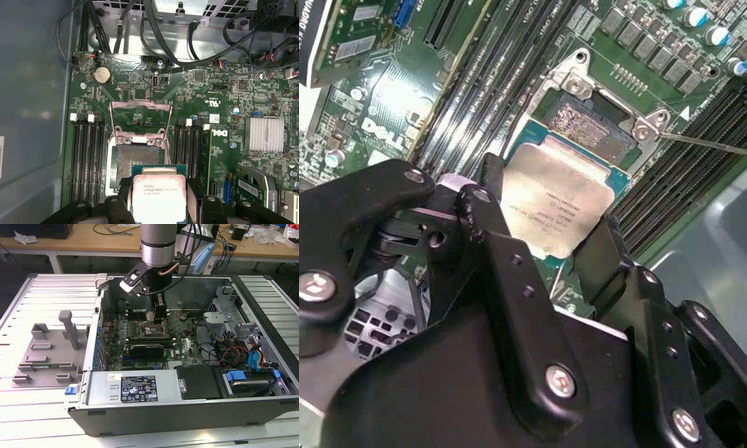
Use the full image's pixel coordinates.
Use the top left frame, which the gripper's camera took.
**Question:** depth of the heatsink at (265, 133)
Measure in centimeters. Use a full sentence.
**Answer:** The distance from the camera to the heatsink at (265, 133) is 23.0 centimeters.

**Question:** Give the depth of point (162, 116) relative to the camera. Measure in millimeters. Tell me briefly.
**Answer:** The camera is separated from point (162, 116) by 236 millimeters.

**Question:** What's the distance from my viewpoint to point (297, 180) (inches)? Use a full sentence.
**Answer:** In this image, the depth of point (297, 180) is roughly 9.5 inches.

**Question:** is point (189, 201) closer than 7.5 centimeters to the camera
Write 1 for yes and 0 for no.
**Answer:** 0

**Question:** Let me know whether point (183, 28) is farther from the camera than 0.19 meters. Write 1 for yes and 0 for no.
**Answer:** 1

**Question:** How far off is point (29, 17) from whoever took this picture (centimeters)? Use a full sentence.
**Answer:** Relative to the camera, point (29, 17) sits at a depth of 14.8 centimeters.

